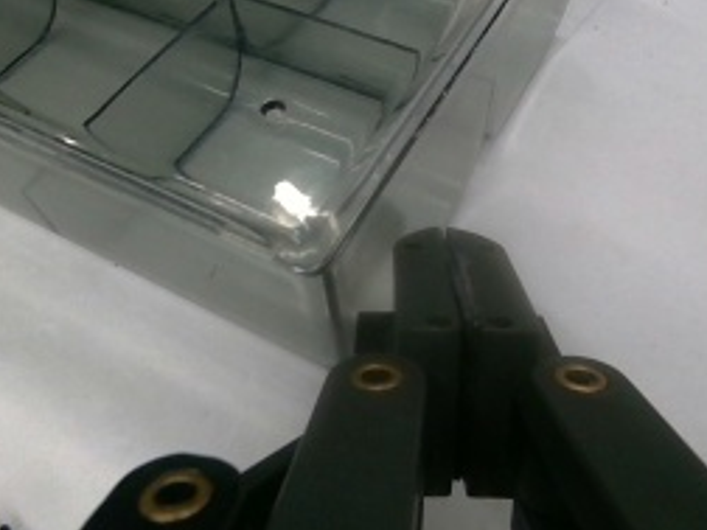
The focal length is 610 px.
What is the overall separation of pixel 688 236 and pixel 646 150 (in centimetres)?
2.5

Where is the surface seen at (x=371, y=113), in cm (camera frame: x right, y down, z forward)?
(0.4, -3.5, 14.3)

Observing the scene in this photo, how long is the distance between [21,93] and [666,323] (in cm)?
16.1

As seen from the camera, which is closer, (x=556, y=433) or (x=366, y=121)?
(x=556, y=433)

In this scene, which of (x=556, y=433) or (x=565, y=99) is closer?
(x=556, y=433)

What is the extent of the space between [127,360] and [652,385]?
0.319ft

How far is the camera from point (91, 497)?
10.5 centimetres

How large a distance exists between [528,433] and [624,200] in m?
0.081

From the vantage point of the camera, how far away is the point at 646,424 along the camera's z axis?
5.9 cm

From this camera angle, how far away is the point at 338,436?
0.198ft

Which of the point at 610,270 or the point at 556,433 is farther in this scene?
the point at 610,270

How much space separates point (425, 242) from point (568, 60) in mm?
88

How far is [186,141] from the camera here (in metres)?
0.141

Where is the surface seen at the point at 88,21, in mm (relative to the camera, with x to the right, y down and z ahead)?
(-73, -68, 173)

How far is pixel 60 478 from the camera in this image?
0.350ft

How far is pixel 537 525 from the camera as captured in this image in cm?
6.9

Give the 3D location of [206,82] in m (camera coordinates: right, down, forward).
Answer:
(-0.036, -0.045, 0.155)

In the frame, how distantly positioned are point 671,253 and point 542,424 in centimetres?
7.7

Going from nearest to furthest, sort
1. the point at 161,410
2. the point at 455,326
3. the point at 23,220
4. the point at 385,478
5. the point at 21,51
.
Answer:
1. the point at 385,478
2. the point at 455,326
3. the point at 161,410
4. the point at 23,220
5. the point at 21,51

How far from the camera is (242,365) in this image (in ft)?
0.378

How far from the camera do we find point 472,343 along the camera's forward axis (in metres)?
0.073

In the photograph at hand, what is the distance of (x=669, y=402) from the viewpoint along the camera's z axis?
10.6 cm

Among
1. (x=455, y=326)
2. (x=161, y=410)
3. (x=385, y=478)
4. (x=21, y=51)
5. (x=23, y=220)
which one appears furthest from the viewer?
(x=21, y=51)
